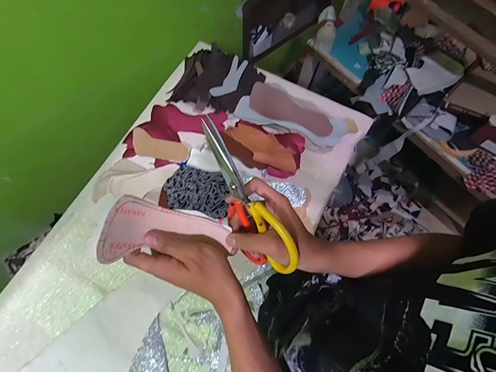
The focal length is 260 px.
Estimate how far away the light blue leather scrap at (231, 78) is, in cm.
78.4
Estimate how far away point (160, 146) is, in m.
0.741
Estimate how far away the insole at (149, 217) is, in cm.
31.9
